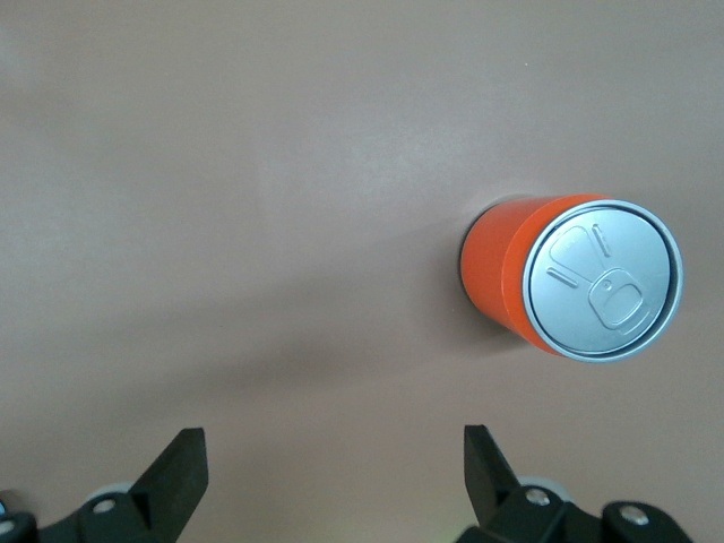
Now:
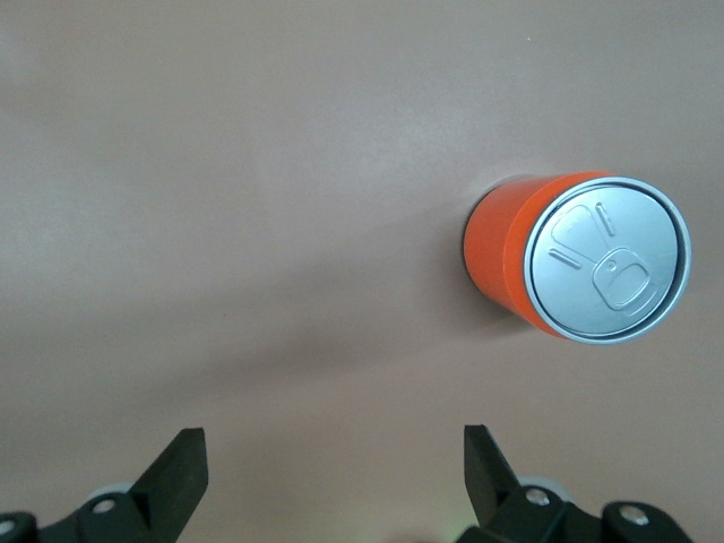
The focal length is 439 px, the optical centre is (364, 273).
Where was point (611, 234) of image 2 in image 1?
[607, 255]
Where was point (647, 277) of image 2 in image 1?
[641, 297]
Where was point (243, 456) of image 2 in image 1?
[235, 470]
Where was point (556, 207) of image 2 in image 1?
[553, 228]
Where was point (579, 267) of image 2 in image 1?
[576, 286]
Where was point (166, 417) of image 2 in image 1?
[158, 429]
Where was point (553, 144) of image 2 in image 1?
[549, 165]
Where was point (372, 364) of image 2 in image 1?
[368, 379]
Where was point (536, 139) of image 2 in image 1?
[533, 160]
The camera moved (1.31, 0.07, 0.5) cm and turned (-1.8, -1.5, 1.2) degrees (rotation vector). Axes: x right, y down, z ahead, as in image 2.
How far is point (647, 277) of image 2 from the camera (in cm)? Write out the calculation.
Same point in image 1: (641, 297)
Lens distortion: small
Corrected for the turn = (641, 297) rotated by (1.8, 1.5, -1.2) degrees = (657, 277)
Shift in x = 657 - 647 = 10 px
Pixels from centre = 657 - 364 = 293 px
Depth = (focal length * move right - pixels from centre * move ahead) / shift = (439 * 1.31 - 293 * 0.5) / 10 = (575.09 - 146.5) / 10 = 428.59 / 10 = 42.9 cm
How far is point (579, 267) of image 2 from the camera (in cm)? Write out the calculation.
Same point in image 1: (576, 286)
Lens distortion: small
Corrected for the turn = (576, 286) rotated by (1.8, 1.5, -1.2) degrees = (590, 268)
Shift in x = 590 - 579 = 11 px
Pixels from centre = 590 - 364 = 226 px
Depth = (focal length * move right - pixels from centre * move ahead) / shift = (439 * 1.31 - 226 * 0.5) / 11 = (575.09 - 113) / 11 = 462.09 / 11 = 42.0 cm
